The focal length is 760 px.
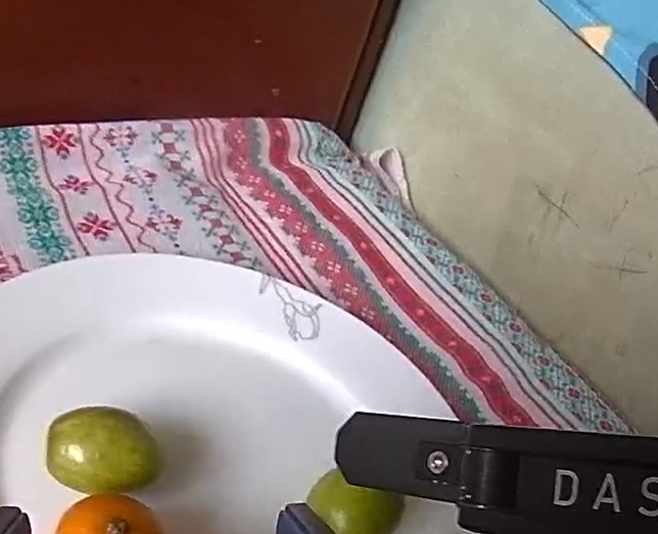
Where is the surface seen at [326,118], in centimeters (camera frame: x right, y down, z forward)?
(0.0, -9.1, 46.7)

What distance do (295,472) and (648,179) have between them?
20.9 centimetres

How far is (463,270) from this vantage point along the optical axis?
0.39 meters

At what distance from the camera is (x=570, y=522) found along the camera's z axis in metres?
0.11

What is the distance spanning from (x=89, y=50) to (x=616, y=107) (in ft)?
0.83

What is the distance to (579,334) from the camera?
1.214 feet

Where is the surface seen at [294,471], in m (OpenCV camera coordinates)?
(-0.011, 0.070, 0.258)

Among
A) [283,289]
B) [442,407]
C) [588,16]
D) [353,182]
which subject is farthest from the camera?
[353,182]

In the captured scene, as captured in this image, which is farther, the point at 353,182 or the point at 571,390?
the point at 353,182

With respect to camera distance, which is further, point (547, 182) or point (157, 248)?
point (547, 182)

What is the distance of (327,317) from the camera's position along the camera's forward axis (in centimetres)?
31.4

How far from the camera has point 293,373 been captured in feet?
0.96

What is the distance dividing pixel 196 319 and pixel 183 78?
0.507 feet

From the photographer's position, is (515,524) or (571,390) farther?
(571,390)

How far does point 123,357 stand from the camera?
0.27 m

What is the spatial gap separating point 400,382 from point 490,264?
5.48 inches

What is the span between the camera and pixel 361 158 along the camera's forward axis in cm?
47.1

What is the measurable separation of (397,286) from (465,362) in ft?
0.18

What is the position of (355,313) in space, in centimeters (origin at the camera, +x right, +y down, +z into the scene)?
(1.2, 2.1, 34.4)

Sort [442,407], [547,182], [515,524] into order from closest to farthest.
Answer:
[515,524]
[442,407]
[547,182]

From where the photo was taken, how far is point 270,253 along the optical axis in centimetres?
36.1

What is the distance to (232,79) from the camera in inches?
16.02
